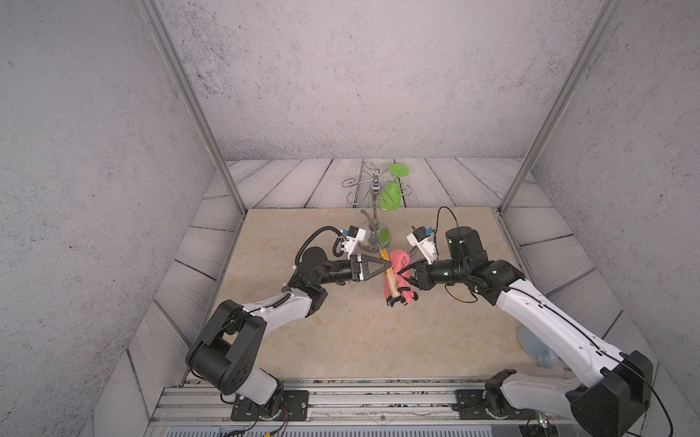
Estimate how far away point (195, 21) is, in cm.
74.7
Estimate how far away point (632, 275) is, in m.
0.691
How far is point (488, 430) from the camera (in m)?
0.711
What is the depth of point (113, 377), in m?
0.612
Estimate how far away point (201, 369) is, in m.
0.448
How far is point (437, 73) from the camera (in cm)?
85.2
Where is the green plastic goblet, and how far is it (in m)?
(392, 191), 1.005 m
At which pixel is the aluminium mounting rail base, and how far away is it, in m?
(280, 407), 0.735 m
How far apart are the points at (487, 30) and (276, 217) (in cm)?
99.4
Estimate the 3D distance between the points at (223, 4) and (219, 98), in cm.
25.9
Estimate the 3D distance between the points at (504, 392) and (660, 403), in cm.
28.8
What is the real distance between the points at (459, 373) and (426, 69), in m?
0.915
